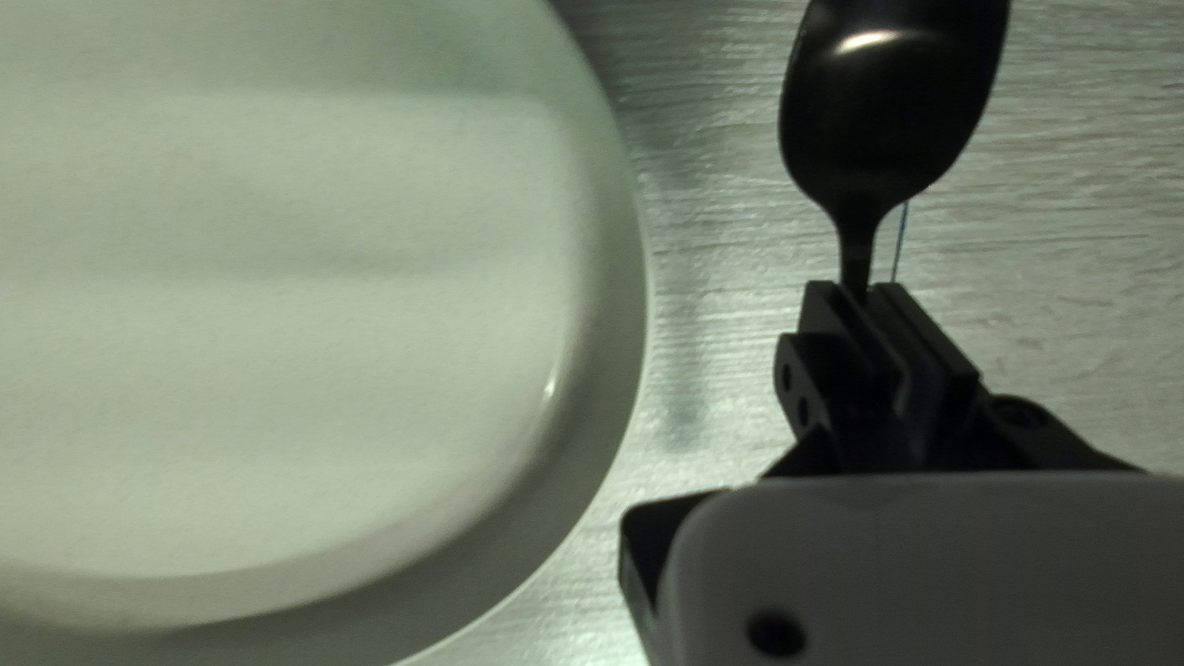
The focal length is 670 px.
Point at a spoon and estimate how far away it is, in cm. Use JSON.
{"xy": [894, 58], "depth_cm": 13.2}
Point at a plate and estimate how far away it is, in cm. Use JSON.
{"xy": [322, 264], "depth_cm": 18.8}
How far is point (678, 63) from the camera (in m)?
0.186
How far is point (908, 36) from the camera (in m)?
0.130
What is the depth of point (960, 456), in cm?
11.7
